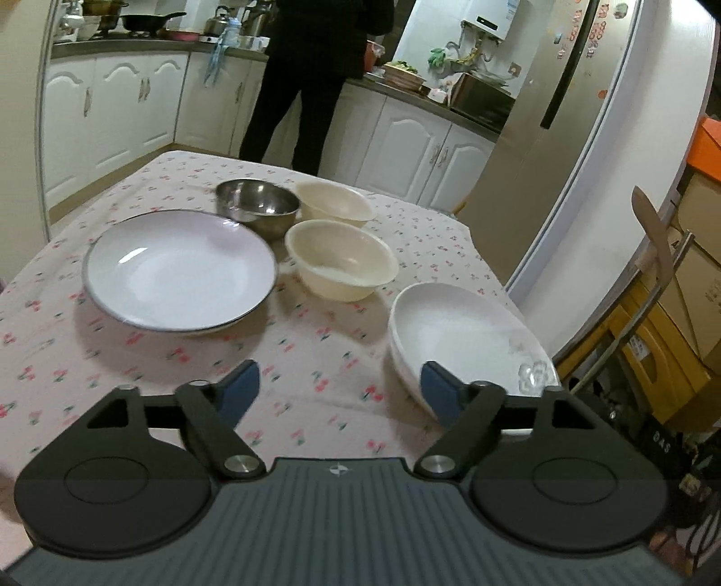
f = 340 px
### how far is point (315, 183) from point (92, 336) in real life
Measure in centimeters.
Roughly 31.9 cm

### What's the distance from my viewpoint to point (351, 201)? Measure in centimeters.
Roughly 42.4 cm

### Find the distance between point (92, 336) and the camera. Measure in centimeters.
Roughly 18.3 cm

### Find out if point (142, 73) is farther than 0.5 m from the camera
Yes

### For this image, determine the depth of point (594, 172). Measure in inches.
Roughly 19.3 in

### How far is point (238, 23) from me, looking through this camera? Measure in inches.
Roughly 52.7 in

